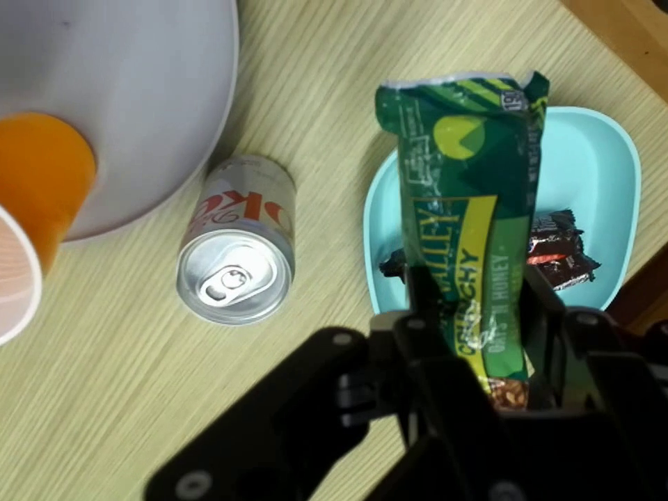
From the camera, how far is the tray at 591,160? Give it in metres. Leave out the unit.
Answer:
0.335
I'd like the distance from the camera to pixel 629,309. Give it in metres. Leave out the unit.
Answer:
1.233
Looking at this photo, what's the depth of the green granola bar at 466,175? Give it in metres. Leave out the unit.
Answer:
0.133
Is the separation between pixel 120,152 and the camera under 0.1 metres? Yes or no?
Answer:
No.
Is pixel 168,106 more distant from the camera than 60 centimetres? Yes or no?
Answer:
No.
